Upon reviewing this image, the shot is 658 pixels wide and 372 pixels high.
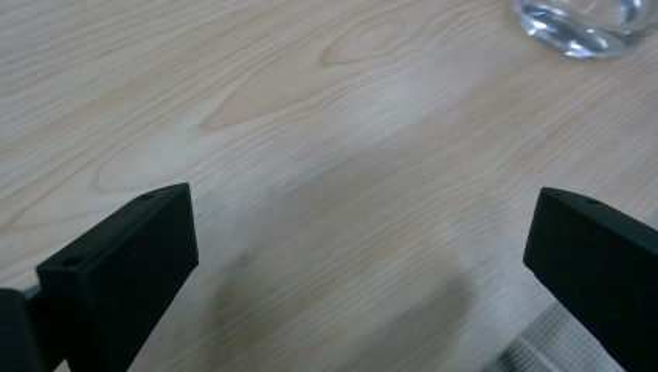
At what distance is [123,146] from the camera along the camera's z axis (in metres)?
0.126

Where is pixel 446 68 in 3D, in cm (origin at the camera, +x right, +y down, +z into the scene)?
(5.1, -5.1, 14.7)

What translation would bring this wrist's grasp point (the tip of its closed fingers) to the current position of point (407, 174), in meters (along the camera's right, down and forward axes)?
(0.020, -0.012, 0.012)

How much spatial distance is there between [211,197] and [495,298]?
102 mm

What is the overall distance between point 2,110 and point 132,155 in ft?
0.188

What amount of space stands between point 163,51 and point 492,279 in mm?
158

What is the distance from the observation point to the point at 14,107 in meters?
0.131

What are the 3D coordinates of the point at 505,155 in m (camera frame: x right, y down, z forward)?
(0.069, -0.012, 0.131)

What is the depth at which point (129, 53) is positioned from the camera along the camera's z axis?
144 millimetres

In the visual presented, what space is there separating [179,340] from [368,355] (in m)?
0.058

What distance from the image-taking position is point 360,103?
0.452 ft

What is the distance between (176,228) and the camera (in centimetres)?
7.8

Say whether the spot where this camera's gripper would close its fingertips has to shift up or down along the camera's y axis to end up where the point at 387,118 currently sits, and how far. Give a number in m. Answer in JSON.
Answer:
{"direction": "up", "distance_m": 0.035}

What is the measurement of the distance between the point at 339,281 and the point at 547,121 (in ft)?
0.354

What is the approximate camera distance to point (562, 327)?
0.106 m

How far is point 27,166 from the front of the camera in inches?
4.80

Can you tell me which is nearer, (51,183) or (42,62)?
(51,183)

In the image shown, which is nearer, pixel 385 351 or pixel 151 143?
pixel 385 351

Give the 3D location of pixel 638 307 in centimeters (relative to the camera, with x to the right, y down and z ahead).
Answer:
(5.9, 2.3, 6.3)

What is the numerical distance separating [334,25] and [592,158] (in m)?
0.121

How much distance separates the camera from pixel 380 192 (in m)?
0.123

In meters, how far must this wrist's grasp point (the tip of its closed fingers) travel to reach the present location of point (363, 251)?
0.015

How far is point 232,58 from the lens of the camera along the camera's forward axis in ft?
0.474

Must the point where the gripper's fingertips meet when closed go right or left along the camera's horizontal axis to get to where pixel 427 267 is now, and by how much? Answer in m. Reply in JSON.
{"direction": "right", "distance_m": 0.023}

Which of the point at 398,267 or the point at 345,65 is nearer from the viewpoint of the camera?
the point at 398,267

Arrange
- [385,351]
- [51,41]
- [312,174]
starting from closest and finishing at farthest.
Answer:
[385,351], [312,174], [51,41]

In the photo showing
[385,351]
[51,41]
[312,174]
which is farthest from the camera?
[51,41]
